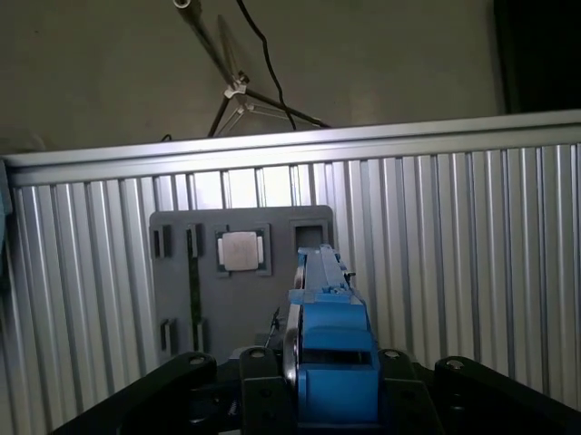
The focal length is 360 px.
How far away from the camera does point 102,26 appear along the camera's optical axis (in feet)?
3.886

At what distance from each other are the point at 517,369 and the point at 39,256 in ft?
1.873

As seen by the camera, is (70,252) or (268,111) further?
(268,111)

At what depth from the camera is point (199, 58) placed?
1.183 meters

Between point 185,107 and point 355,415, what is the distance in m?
1.230

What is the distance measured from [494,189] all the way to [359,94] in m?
0.859

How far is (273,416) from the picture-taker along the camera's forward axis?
0.081 m

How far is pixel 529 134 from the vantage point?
40.4 cm

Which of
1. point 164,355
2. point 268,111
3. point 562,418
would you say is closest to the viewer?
point 562,418

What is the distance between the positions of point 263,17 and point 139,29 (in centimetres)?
41.6

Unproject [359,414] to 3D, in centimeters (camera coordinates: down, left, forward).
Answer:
(5.3, -1.9, 9.9)

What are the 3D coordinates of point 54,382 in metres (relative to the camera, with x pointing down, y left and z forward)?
(0.188, 0.276, 0.417)

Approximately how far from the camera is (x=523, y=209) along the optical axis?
410 mm

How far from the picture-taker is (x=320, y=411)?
99 millimetres

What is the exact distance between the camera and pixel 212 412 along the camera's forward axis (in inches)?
4.14

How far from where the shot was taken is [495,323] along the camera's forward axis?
0.413 m

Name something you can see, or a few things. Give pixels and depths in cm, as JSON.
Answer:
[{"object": "small square silver chip", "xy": [242, 251], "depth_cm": 39.0}]

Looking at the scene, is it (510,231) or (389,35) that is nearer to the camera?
(510,231)
